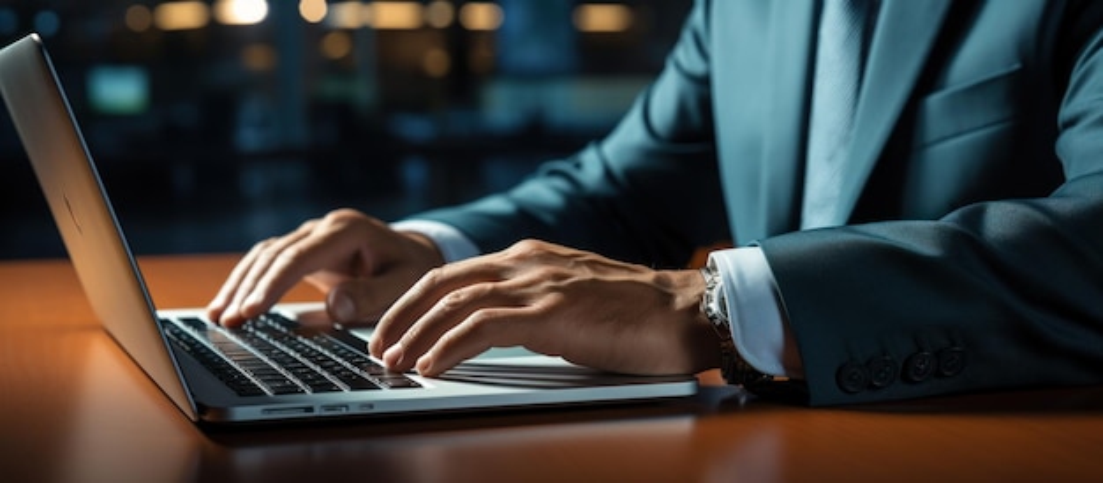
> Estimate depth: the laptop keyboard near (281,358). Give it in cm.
123
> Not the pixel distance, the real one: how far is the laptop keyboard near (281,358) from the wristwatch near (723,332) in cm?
23
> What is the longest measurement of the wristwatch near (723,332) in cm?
7
